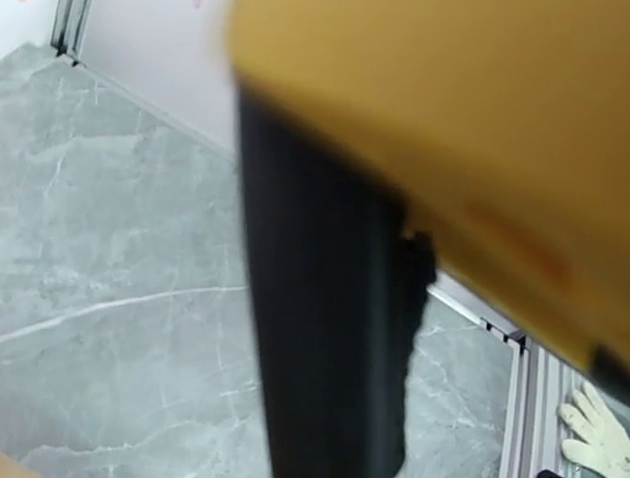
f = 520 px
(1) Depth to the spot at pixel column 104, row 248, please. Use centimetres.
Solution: The camera sees the spot at pixel column 104, row 248 at a depth of 41.9 centimetres.
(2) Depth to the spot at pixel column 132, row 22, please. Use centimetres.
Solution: The camera sees the spot at pixel column 132, row 22 at a depth of 55.2 centimetres.
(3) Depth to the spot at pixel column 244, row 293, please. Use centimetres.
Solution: The camera sees the spot at pixel column 244, row 293 at a depth of 45.8 centimetres.
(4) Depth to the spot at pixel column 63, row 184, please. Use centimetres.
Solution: The camera sees the spot at pixel column 63, row 184 at a depth of 43.6 centimetres.
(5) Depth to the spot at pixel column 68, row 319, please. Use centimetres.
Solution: The camera sees the spot at pixel column 68, row 319 at a depth of 36.6 centimetres.
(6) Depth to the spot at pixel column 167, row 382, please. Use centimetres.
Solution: The camera sees the spot at pixel column 167, row 382 at a depth of 37.5 centimetres.
